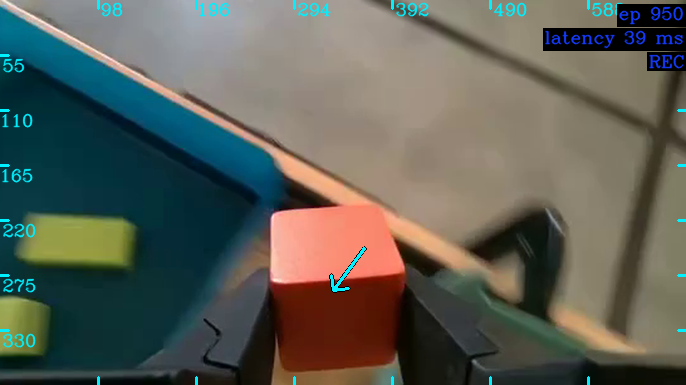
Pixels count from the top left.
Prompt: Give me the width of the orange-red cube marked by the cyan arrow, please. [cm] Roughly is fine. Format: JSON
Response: {"estimate_cm": 3}

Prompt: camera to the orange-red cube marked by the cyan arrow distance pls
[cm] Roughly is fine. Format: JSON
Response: {"estimate_cm": 9}

